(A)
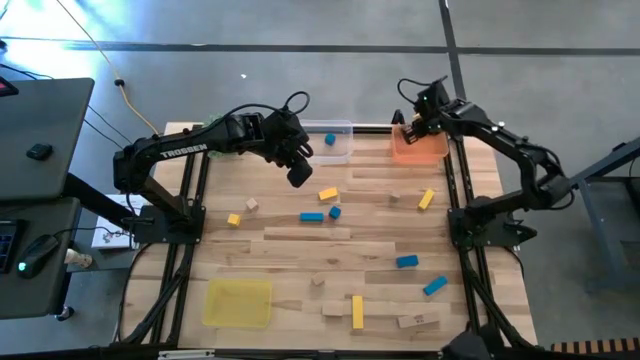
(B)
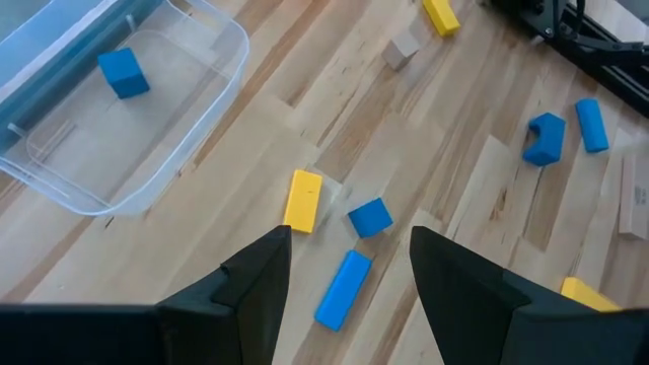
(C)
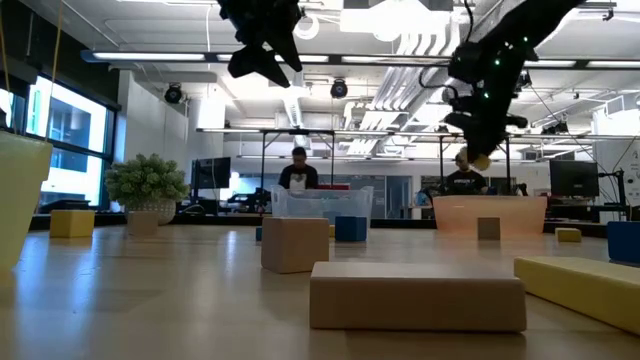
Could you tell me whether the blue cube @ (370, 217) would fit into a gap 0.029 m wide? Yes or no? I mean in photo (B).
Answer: No
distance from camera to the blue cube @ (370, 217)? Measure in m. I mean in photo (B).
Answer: 0.329 m
